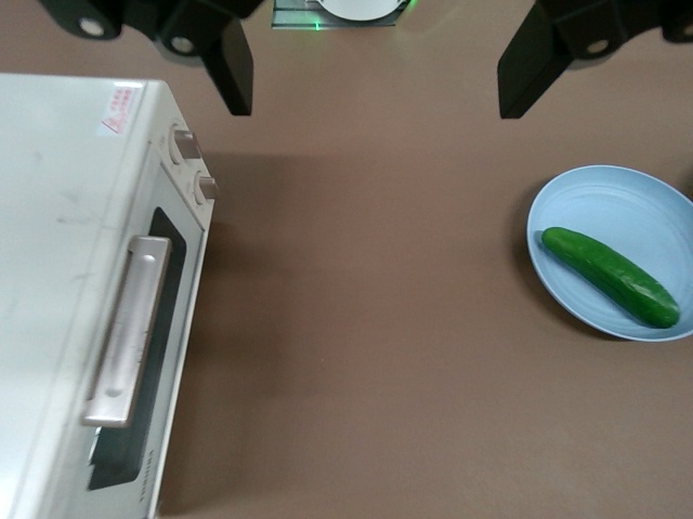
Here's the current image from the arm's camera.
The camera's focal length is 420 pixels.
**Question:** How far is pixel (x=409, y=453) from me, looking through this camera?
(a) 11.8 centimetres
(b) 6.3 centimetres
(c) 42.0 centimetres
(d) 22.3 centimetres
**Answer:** c

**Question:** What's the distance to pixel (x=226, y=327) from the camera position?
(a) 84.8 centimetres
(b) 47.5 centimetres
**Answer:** b

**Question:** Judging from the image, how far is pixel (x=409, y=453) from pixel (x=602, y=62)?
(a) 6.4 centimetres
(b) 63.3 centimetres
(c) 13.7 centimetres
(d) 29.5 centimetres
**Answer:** b

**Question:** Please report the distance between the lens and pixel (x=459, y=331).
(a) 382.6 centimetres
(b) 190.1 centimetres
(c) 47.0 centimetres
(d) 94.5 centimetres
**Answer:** c

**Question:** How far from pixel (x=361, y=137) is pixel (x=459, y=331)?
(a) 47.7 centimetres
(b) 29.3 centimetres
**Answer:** b

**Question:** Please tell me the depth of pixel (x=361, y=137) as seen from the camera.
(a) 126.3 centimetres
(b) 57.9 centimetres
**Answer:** b

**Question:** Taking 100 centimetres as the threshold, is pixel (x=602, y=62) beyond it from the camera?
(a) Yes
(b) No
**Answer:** b

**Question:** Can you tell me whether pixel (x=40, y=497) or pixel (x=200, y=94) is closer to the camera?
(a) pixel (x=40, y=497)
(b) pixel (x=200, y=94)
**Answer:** a

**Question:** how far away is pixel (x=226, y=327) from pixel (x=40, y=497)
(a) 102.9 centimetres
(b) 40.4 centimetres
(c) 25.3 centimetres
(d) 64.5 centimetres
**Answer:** c

